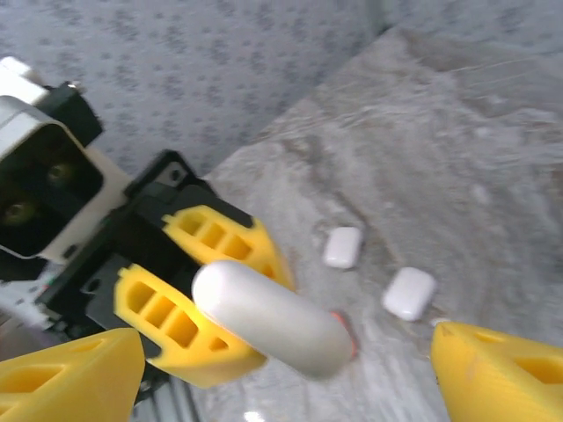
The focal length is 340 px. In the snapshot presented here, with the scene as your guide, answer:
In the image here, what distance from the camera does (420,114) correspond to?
0.560 m

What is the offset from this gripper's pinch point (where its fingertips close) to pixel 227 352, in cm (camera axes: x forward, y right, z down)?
(2.8, -2.1, 1.4)

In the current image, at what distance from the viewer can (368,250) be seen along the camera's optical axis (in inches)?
18.00

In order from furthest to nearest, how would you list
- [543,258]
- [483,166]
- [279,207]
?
[279,207]
[483,166]
[543,258]

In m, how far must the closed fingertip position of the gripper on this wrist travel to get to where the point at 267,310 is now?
0.019

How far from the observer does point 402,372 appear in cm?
35.5

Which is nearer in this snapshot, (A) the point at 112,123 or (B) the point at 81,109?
(B) the point at 81,109

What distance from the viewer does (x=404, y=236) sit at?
0.445m

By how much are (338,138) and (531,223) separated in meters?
0.327

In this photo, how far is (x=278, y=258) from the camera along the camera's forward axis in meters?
0.146

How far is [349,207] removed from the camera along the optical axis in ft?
1.684

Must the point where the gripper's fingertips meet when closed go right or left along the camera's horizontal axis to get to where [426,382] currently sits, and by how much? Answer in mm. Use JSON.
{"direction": "right", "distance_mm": 142}

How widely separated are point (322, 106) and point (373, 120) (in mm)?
131

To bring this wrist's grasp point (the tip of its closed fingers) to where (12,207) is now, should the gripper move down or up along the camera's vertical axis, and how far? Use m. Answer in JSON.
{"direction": "up", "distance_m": 0.036}

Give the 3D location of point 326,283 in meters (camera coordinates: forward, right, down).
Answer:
(0.455, 0.058, 0.097)

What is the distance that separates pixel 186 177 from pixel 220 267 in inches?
3.33

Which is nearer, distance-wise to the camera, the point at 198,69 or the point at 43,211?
the point at 43,211

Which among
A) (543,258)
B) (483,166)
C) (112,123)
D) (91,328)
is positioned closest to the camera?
(91,328)

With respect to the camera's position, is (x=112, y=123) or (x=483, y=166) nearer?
(x=483, y=166)

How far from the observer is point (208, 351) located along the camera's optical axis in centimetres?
12.2

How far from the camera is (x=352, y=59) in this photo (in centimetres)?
75.0

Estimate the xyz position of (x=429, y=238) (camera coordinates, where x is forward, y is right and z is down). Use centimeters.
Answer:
(42.9, 18.3, 3.5)

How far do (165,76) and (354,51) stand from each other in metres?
0.447

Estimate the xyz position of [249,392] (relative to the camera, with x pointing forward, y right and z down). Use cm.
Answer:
(41.4, -4.1, 22.1)

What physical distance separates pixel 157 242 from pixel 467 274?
34.7 centimetres

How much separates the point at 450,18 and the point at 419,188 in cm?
38.7

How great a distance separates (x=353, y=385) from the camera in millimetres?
369
